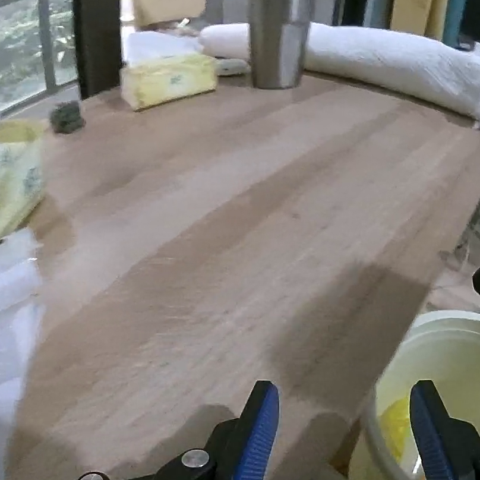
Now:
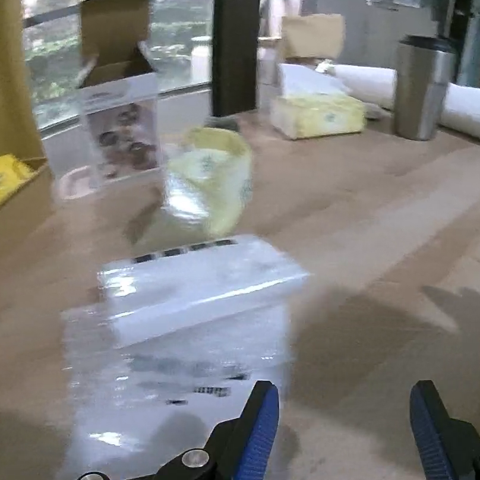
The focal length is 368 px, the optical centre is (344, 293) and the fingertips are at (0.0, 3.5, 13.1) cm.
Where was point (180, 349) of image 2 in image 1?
out of view
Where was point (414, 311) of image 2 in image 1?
[182, 290]
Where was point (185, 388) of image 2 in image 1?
out of view
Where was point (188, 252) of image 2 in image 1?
out of view
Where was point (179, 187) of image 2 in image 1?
out of view
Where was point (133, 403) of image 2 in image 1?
out of view
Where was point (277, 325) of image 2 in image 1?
[20, 328]
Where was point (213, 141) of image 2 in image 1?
[11, 133]
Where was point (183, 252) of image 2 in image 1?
out of view
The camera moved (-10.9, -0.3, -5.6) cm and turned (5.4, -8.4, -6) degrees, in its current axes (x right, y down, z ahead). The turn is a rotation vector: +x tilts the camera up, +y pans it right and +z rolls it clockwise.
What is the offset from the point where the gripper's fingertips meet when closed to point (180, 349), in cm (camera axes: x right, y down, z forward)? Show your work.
Match in image 1: out of view, so can't triangulate
Depth by eye ≈ 19.2 cm
Right of the camera ≈ -9.3 cm
Down from the camera ≈ 3.2 cm
Offset = (right, down, depth) - fingertips = (-9.3, 3.2, 19.2) - (0.0, 3.5, 13.1) = (-9.3, -0.3, 6.1) cm
Is that point where the fingertips would close? no
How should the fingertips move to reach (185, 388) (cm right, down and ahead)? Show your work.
Match in image 1: out of view, so can't triangulate
Depth by eye ≈ 17.8 cm
Right of the camera ≈ -8.4 cm
Down from the camera ≈ 5.0 cm
Offset = (right, down, depth) - fingertips = (-8.4, 5.0, 17.8) - (0.0, 3.5, 13.1) = (-8.4, 1.5, 4.7) cm
Is that point where the fingertips would close? no
